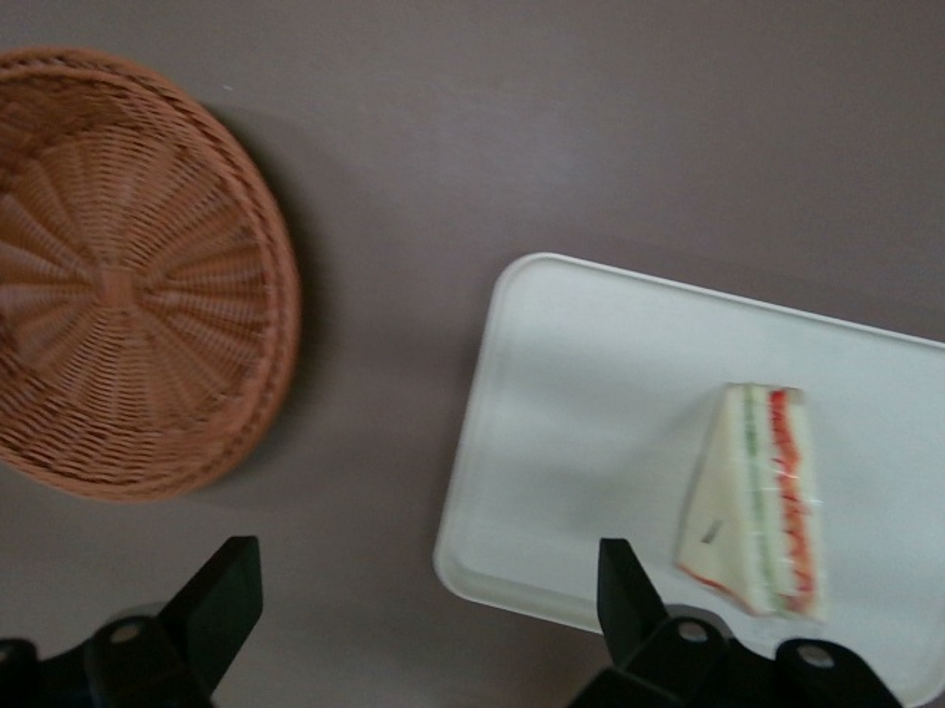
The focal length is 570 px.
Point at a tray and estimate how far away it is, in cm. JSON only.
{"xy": [606, 369], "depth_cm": 39.6}
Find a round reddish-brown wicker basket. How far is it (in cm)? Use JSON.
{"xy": [149, 280], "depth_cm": 40.4}
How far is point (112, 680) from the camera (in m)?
0.090
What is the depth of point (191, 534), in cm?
46.2
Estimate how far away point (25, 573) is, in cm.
49.0
